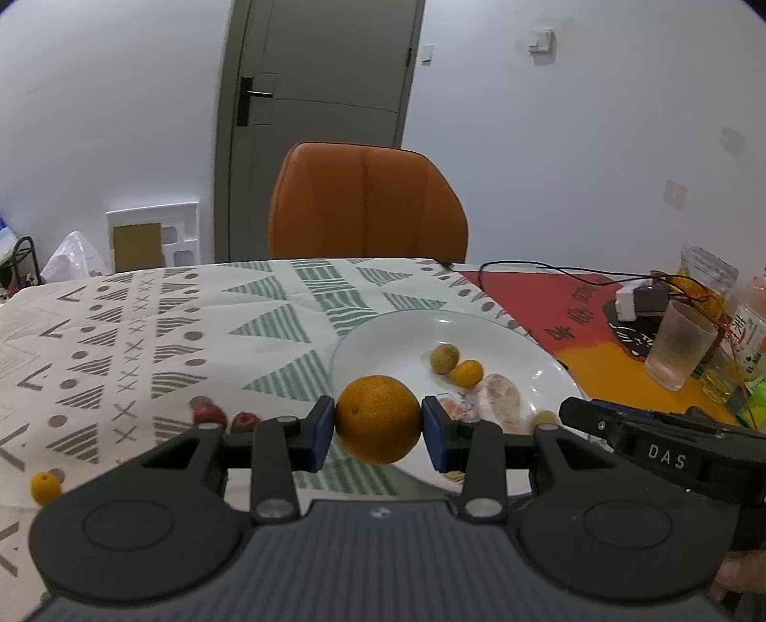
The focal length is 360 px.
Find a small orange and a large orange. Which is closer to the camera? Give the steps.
Small orange: at (469, 372), depth: about 29.6 cm
Large orange: at (378, 422), depth: about 13.1 cm
Depths: 13.1 < 29.6
Closer to the camera: large orange
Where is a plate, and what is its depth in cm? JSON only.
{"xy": [395, 344], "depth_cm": 31.4}
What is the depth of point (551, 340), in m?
0.423
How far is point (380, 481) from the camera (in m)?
0.215
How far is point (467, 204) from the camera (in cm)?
127.1
